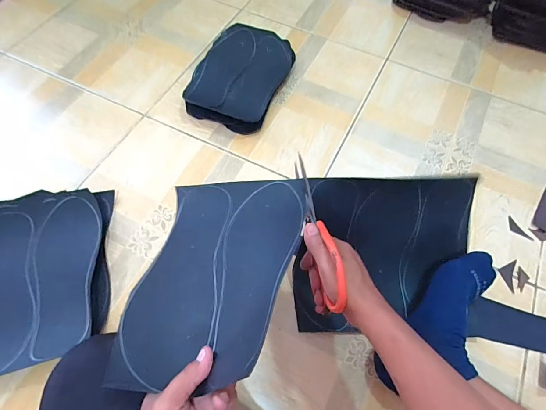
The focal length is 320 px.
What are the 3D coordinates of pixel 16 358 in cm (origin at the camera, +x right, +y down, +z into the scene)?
(-34.2, 20.7, 45.9)

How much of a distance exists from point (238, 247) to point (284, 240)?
0.059 metres

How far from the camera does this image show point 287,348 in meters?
0.484

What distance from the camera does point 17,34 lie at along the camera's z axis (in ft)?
2.639

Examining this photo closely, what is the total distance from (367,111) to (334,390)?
52.2 centimetres

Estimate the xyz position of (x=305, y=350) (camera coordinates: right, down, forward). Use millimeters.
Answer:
(51, 218, 480)

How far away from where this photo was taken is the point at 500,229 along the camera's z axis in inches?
21.59

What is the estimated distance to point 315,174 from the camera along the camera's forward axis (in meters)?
0.620

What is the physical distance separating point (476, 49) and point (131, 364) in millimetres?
934

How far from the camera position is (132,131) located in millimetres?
678

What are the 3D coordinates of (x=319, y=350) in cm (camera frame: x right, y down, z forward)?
(7.1, 21.6, 47.7)

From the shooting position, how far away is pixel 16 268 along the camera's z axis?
528 mm

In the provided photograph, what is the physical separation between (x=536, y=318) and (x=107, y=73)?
95.6 cm

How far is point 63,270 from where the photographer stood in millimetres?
524

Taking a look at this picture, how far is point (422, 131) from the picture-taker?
2.128 ft

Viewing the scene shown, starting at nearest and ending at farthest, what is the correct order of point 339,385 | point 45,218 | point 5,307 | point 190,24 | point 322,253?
point 322,253 < point 339,385 < point 5,307 < point 45,218 < point 190,24

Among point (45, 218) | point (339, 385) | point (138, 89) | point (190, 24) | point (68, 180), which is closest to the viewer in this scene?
point (339, 385)

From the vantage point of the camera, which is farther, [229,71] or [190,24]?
[190,24]

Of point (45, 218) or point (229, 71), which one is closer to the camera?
point (45, 218)

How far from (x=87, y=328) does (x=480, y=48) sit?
3.246ft

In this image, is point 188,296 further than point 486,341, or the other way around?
point 486,341

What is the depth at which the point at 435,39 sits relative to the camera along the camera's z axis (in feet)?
2.539

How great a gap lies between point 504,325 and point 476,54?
2.063 ft
